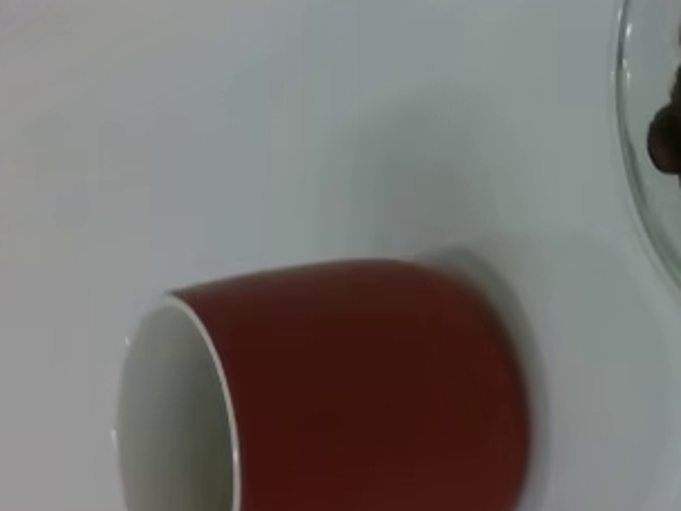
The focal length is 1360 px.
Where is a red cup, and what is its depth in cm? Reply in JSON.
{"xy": [321, 424], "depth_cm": 32.9}
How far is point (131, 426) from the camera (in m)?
0.374
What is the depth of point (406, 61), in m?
0.414
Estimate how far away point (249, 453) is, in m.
0.318
